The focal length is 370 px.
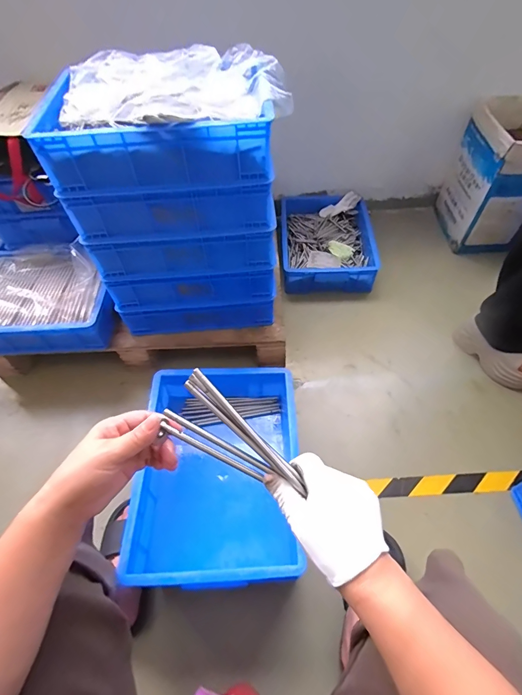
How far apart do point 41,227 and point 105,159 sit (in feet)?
1.858

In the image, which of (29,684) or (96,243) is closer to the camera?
(29,684)

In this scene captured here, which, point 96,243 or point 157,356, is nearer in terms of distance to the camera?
point 96,243

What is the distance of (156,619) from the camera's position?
28.69 inches

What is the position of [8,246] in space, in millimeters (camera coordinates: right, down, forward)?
(-771, -308, 1122)

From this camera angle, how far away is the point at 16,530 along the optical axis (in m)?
0.329

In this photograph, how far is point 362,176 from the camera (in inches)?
57.50

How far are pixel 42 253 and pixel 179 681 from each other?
44.02 inches

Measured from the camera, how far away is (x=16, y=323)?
0.962m

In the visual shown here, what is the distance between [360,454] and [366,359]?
284 mm

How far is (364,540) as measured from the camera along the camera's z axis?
323mm

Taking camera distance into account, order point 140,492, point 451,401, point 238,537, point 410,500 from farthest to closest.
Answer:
point 451,401 → point 410,500 → point 238,537 → point 140,492

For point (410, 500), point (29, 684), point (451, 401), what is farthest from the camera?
point (451, 401)

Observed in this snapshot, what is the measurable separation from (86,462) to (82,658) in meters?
0.203

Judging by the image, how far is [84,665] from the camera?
1.209 ft

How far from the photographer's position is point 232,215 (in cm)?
73.9

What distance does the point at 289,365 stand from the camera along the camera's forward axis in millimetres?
1093

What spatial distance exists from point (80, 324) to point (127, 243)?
0.285 m

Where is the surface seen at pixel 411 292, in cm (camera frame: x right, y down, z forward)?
(49.9, -18.5, 122.3)

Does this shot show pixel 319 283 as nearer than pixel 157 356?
No

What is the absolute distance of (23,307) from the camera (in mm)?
974

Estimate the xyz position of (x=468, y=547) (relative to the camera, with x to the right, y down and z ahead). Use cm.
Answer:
(51.4, 49.4, 90.9)

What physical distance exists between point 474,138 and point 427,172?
0.821 feet
